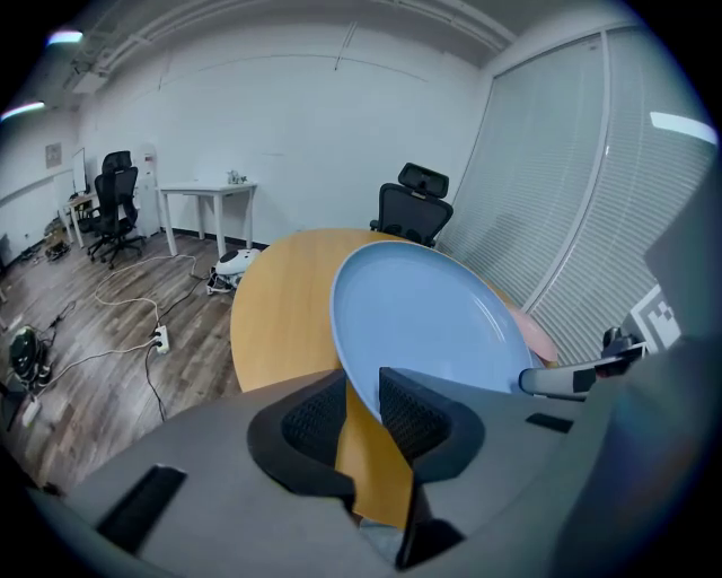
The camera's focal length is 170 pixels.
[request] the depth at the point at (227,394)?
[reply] 0.66 metres
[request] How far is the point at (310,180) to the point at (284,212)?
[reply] 0.45 metres
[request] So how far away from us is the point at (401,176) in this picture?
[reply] 1.06 metres
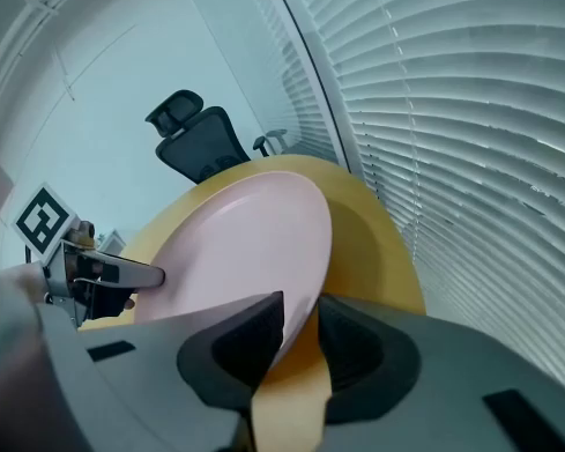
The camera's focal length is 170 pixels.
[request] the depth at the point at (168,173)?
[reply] 1.43 metres
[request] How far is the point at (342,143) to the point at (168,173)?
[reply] 1.66 metres
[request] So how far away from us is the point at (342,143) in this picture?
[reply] 0.31 metres
